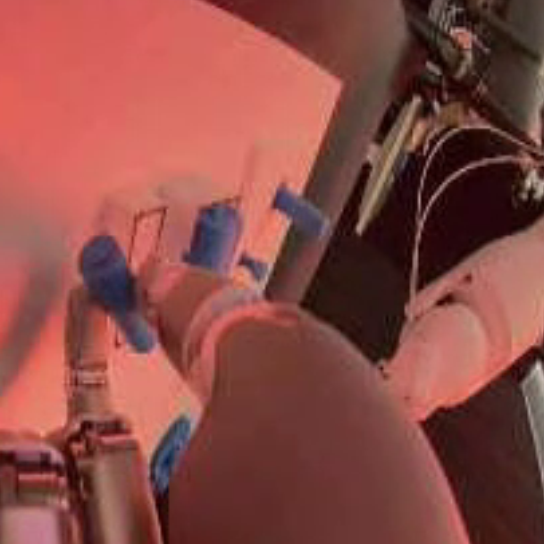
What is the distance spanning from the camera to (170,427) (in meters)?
0.323

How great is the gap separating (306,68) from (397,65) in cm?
42.1

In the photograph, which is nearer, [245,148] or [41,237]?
[41,237]

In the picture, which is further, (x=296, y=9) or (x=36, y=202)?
(x=296, y=9)

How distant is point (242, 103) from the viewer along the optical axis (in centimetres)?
19.1

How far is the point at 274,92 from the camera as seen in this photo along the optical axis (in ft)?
0.726

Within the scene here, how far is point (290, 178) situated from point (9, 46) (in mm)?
259

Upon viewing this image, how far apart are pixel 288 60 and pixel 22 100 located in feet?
0.565

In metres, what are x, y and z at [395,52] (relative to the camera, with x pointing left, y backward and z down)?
(-0.195, -0.529, -0.267)

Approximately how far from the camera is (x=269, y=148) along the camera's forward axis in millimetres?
248

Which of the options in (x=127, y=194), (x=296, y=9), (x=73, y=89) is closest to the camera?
(x=73, y=89)

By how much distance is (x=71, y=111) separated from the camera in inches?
3.78

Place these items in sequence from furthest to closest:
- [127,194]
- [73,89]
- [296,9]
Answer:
[296,9] > [127,194] > [73,89]

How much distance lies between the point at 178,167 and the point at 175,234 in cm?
2.6

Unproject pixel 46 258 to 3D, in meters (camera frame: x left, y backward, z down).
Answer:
(0.074, -0.107, -0.007)

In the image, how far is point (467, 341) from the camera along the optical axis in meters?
0.377

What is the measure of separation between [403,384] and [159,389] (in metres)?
0.258

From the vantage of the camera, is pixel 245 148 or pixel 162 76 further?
pixel 245 148

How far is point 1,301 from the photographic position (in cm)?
9.3

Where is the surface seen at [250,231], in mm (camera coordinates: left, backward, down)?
(15, -270, -24)

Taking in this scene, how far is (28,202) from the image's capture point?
9.2 centimetres

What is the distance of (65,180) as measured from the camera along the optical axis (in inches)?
4.08

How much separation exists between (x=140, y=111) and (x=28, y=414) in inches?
4.32
